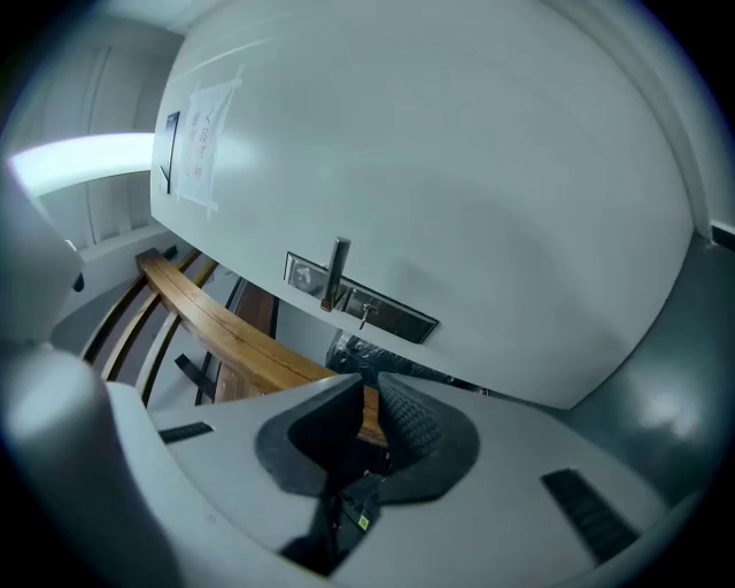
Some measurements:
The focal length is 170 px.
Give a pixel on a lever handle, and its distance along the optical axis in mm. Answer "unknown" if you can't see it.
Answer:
x=339, y=267, 250 mm
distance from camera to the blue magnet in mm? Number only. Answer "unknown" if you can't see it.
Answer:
unknown
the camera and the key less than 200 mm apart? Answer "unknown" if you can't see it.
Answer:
no
